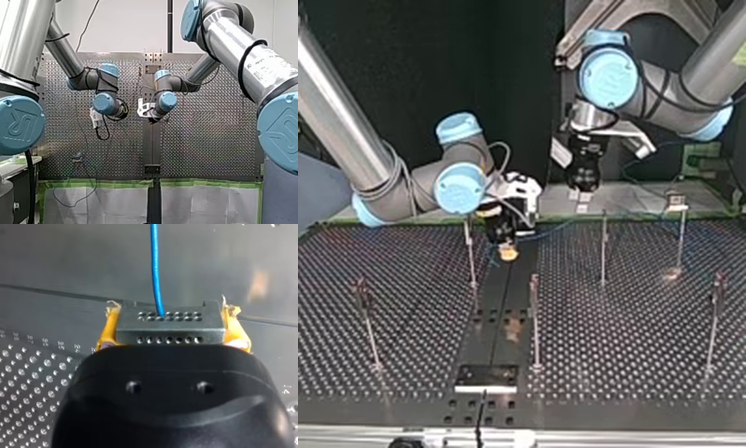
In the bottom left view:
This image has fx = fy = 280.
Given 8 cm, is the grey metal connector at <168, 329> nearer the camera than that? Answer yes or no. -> No.
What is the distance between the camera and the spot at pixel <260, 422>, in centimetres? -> It's about 6.9 cm away.
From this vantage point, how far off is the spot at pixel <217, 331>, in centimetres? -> About 11.8 cm from the camera.
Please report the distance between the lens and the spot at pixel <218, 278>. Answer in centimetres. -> The depth is 21.3 cm.
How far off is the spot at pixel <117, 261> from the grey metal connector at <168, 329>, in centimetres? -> Best guess: 14.0 cm.
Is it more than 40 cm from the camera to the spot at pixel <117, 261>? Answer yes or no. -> No.
